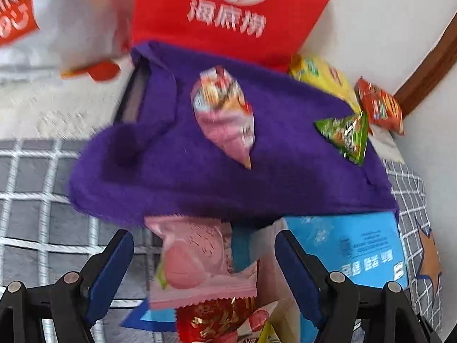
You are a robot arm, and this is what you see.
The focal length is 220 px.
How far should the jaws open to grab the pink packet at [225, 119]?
It measures about 4.9 centimeters.

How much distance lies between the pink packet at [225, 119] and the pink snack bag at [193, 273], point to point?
Just about 12.7 centimeters.

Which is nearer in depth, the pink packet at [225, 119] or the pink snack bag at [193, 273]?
The pink snack bag.

